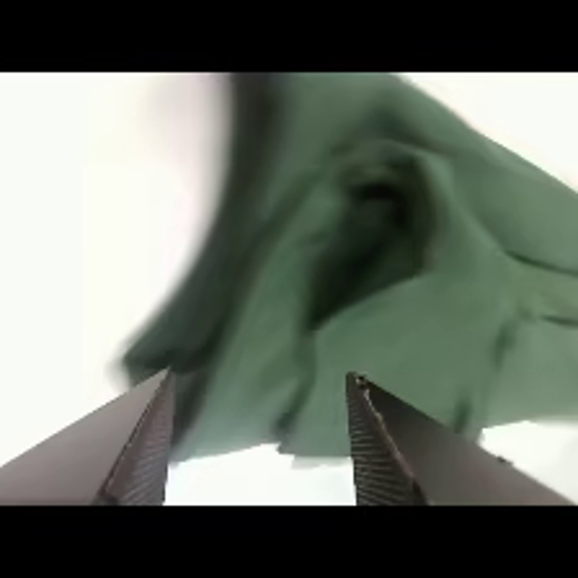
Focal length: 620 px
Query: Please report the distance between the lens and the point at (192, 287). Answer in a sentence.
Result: From the viewpoint of this photo, the point at (192, 287) is 256 mm away.
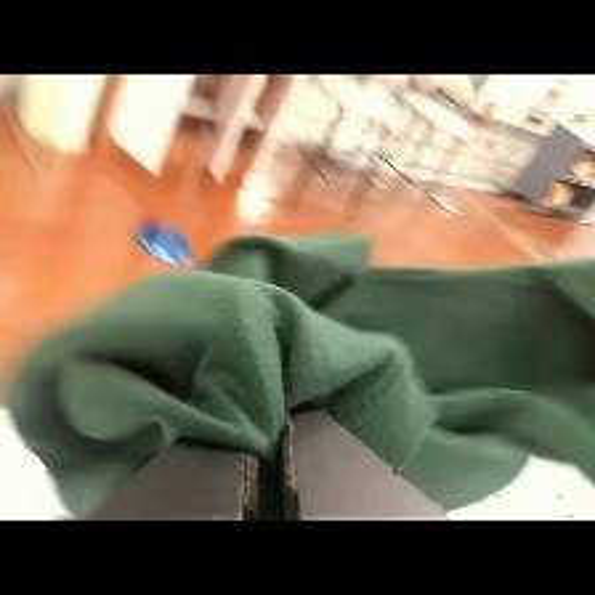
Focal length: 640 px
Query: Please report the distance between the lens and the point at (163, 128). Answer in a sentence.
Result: From the viewpoint of this photo, the point at (163, 128) is 1300 mm away.
